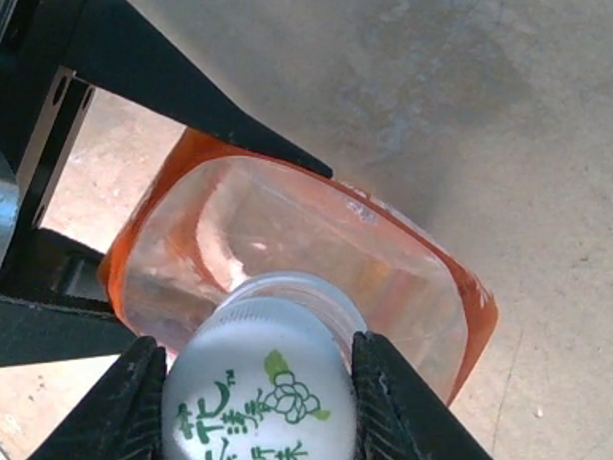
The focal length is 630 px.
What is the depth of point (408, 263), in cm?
15.6
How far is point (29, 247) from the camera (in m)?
0.183
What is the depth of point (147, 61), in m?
0.144
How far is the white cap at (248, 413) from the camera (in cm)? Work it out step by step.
Actual size ~ 2.7 cm
Endpoints: (163, 413), (355, 413)
Size in the image = 355 - 163 = 192 px
Distance = focal length * actual size / size in the image = 630 * 2.7 / 192 = 8.9 cm
